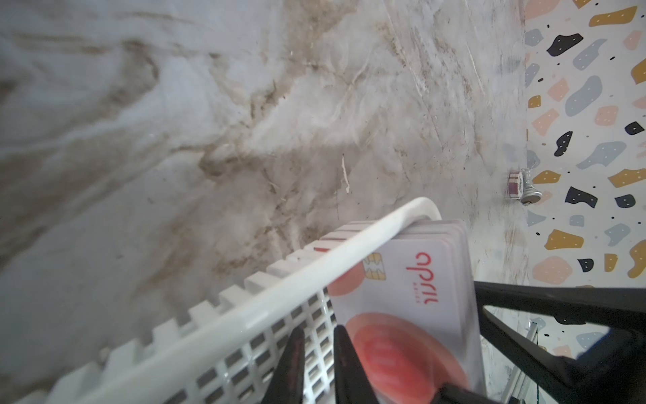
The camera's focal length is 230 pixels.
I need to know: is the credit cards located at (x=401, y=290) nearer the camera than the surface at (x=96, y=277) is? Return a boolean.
false
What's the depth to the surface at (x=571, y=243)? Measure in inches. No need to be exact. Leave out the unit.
18
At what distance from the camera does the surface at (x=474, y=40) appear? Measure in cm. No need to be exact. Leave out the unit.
25
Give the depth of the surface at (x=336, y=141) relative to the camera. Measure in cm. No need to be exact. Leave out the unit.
12
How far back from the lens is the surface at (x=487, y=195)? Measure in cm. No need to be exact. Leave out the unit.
28
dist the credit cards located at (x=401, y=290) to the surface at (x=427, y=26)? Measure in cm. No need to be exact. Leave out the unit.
20
